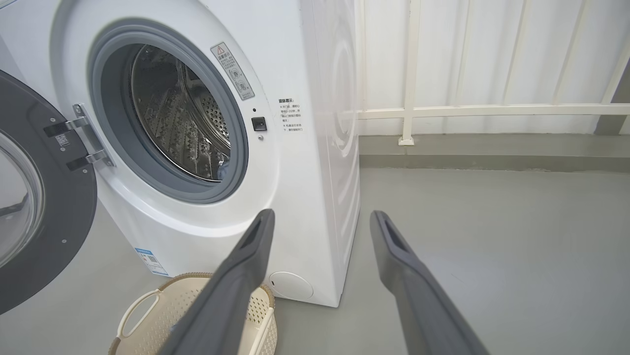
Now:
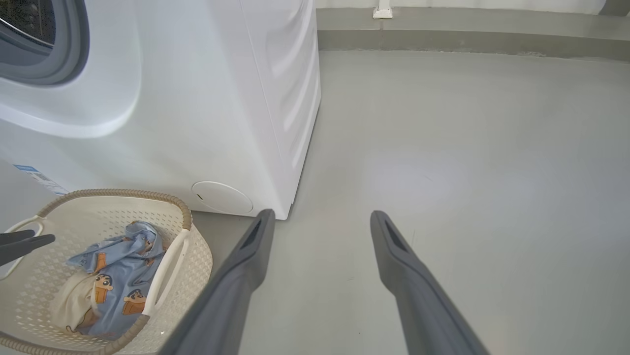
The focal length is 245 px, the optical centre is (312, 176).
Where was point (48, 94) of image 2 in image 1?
[195, 206]
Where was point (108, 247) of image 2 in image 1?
hidden
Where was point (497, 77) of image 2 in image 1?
[509, 190]
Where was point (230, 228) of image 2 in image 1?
[290, 313]
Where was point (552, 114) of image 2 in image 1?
[562, 222]
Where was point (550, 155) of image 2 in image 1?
[563, 259]
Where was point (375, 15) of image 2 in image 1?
[400, 143]
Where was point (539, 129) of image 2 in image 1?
[551, 237]
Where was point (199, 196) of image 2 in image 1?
[272, 282]
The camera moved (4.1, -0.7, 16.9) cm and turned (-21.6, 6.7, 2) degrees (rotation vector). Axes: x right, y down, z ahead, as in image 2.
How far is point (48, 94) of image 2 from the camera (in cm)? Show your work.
Same point in image 1: (195, 206)
Lens distortion: too large to triangulate
Depth by eye ≈ 30.7 cm
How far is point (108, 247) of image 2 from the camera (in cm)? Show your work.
Same point in image 1: hidden, so can't triangulate
Depth by eye ≈ 39.7 cm
